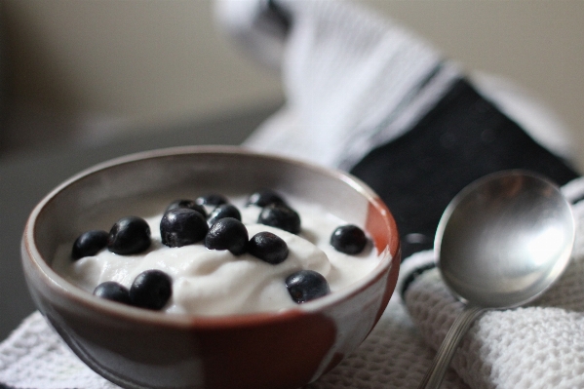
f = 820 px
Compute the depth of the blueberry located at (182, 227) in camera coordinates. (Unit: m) 0.290
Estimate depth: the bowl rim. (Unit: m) 0.240
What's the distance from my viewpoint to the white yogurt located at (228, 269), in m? 0.275
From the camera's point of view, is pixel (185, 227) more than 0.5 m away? no
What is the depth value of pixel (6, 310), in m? 0.337
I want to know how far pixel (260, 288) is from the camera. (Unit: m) 0.275
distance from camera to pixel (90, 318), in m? 0.246
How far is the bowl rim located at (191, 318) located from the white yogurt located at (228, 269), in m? 0.037
